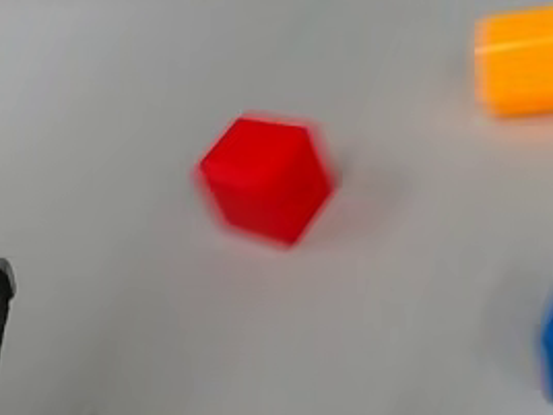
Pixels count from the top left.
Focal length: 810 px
Do you think point (337,143) or point (496,368) is closer to the camera?

point (496,368)

Is point (360,236) more distant from the camera than 16 inches? True or false?

false

How far into the scene is point (345,242), counting from the camera?

10.3 inches

At what distance from the camera does point (322,178) appear?

10.6 inches

By how much does the camera's distance to point (265,166) exceed its distance to point (424,387)?

1.6 inches

dist point (360,236) to point (424,387)?

2.5 inches

Straight-line distance, point (322,178) to point (265,166)?

1.1 inches

